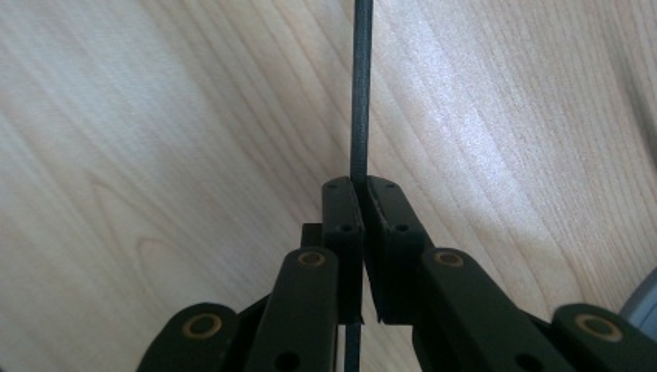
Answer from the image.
Judging from the image, how far is the spot at pixel (333,256) from the spot at pixel (309,90)?
A) 14 cm
B) 9 cm
C) 6 cm
D) 20 cm
C
Judging from the image, how far is the spot at pixel (445,227) from the spot at pixel (330,256)?
A) 12 cm
B) 4 cm
C) 20 cm
D) 7 cm
D
Judging from the image, how far is the spot at pixel (343,75) from the spot at pixel (460,196)?
A) 10 cm
B) 4 cm
C) 6 cm
C
I'd like the distance from the camera to the spot at pixel (333,256).
A) 7 cm
B) 11 cm
A
camera to the spot at pixel (309,90) distance pls
A) 4 cm
B) 20 cm
C) 6 cm
D) 11 cm
D
depth of the spot at pixel (343,75)
A) 42 cm
B) 11 cm
C) 18 cm
D) 27 cm
B
What is the depth value of the spot at pixel (460,196)?
A) 19 cm
B) 8 cm
C) 12 cm
C
what depth is the spot at pixel (445,227) at
A) 13 cm
B) 8 cm
A
